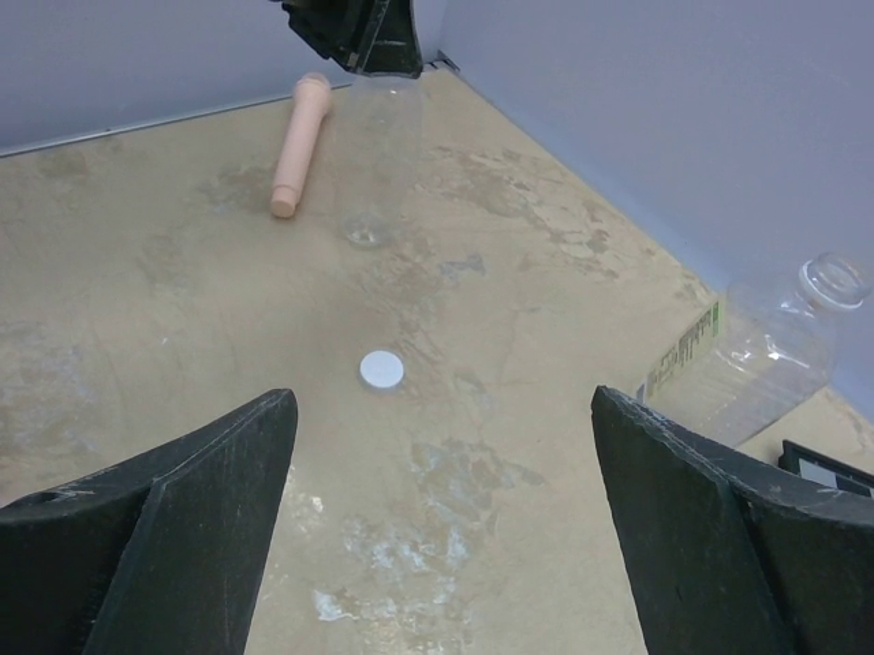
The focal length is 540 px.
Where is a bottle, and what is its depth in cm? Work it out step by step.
Position in the image: (757, 355)
Edges: (717, 303), (811, 395)
Size in the image = sqrt((811 - 717)^2 + (395 - 303)^2) = 132 px
True size: about 8.7 cm
Distance from the camera = focal length * true size / size in the image = 540 * 8.7 / 132 = 35.6 cm
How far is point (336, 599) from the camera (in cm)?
36.9
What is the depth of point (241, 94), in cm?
72.4
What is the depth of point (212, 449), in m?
0.098
